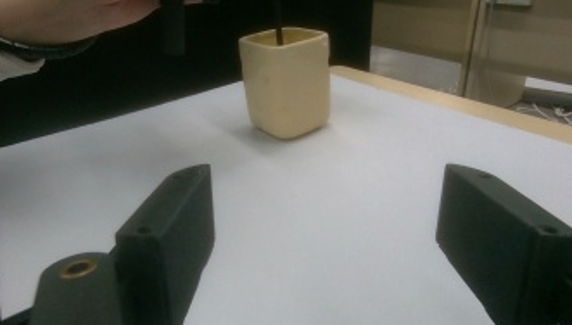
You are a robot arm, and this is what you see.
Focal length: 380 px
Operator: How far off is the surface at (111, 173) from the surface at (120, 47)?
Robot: The surface at (120, 47) and the surface at (111, 173) are 69.4 cm apart.
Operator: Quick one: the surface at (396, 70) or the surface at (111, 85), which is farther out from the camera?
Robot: Of the surface at (111, 85) and the surface at (396, 70), the more distant from the viewpoint is the surface at (396, 70).
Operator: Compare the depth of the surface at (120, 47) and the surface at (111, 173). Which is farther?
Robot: Depth comparison of the surface at (120, 47) and the surface at (111, 173): the farther is the surface at (120, 47).
